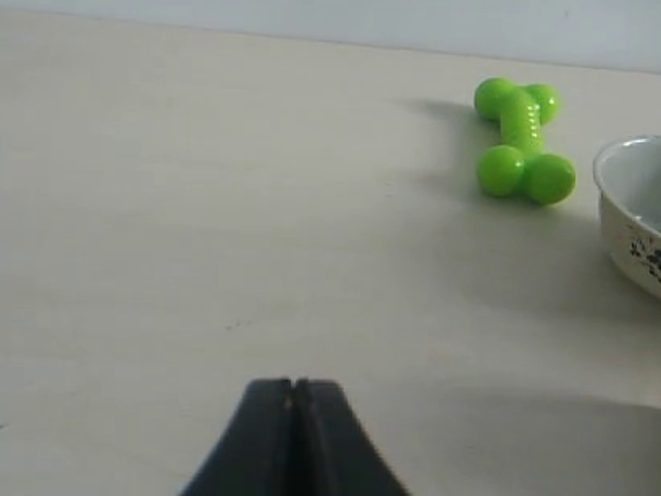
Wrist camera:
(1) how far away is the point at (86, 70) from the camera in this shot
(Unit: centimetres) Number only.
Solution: 58.8
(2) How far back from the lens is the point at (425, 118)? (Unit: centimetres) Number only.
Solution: 58.1
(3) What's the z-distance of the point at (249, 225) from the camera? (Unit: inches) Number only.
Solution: 17.7
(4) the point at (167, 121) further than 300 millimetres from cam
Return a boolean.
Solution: true
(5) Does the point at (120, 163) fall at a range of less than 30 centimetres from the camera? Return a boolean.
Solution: false
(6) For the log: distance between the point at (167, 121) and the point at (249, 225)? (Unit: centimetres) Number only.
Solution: 13.2
